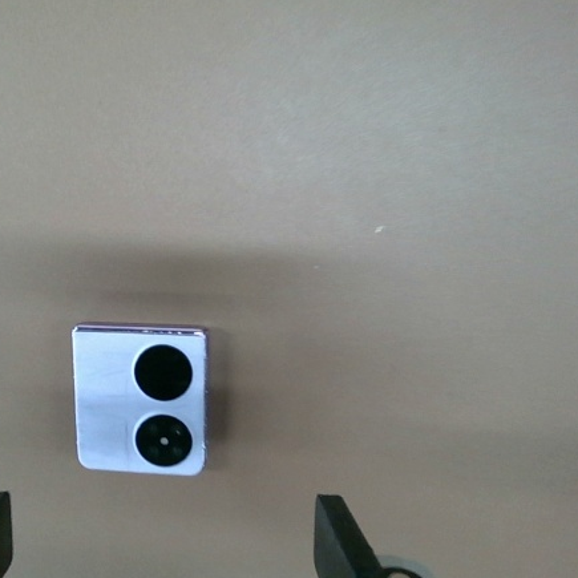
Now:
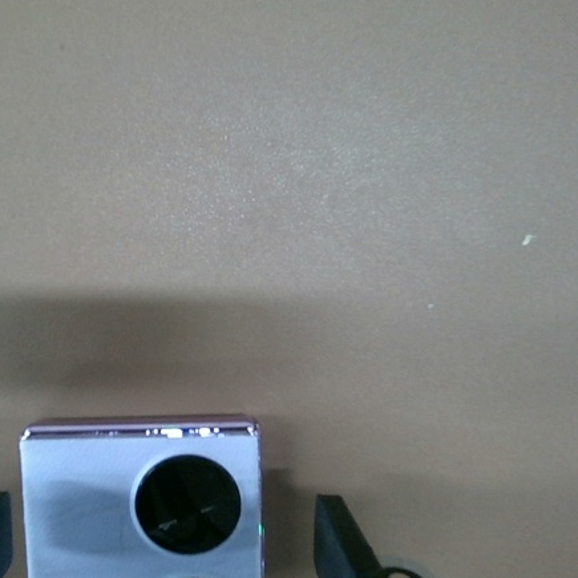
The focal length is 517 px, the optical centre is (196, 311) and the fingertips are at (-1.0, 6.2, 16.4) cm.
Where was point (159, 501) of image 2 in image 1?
[147, 370]
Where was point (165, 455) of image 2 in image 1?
[151, 344]
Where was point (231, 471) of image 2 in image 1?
[187, 355]
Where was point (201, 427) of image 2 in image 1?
[173, 330]
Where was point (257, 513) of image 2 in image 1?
[202, 380]
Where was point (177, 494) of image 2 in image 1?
[157, 367]
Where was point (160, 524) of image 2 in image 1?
[147, 382]
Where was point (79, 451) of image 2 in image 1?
[104, 339]
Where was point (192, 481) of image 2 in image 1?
[166, 360]
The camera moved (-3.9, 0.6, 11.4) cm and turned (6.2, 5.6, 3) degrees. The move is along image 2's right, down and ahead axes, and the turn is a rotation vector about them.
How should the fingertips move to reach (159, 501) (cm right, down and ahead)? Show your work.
Same point in image 1: (147, 370)
Lens distortion: small
Corrected for the turn = (147, 370) rotated by (-6.2, -5.6, -3) degrees = (99, 433)
Parallax in y = 433 - 501 = -68 px
Pixels from centre = 433 - 311 = 122 px
Depth = (focal length * move down - pixels from centre * move ahead) / parallax = (517 * 0.6 - 122 * 11.4) / (-68) = (310.2 - 1390.8) / (-68) = -1080.6 / (-68) = 15.9 cm
Right of the camera = (x - centre x) * depth / focal length = (159 - 196) * 15.9 / 517 = -1.1 cm
Down from the camera = (y - centre y) * depth / focal length = (501 - 311) * 15.9 / 517 = 5.8 cm
Offset = (right, down, depth) - fingertips = (-1.1, 5.8, 15.9) - (-1.0, 6.2, 16.4) = (-0.1, -0.4, -0.5) cm
Between the fingers? yes
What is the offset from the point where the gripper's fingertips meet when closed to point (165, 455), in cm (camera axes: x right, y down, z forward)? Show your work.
Same point in image 1: (151, 344)
Lens distortion: small
Corrected for the turn = (151, 344) rotated by (-6.2, -5.6, -3) degrees = (102, 405)
Parallax in x = 102 - 165 = -63 px
Pixels from centre = 102 - 196 = -94 px
Depth = (focal length * move right - pixels from centre * move ahead) / parallax = (517 * (-3.9) - (-94) * 11.4) / (-63) = (-2016.3 - (-1071.6)) / (-63) = -944.7 / (-63) = 15.0 cm
Right of the camera = (x - centre x) * depth / focal length = (165 - 196) * 15.0 / 517 = -0.9 cm
Down from the camera = (y - centre y) * depth / focal length = (455 - 311) * 15.0 / 517 = 4.2 cm
Offset = (right, down, depth) - fingertips = (-0.9, 4.2, 15.0) - (-1.0, 6.2, 16.4) = (0.1, -2.0, -1.4) cm
Between the fingers? no
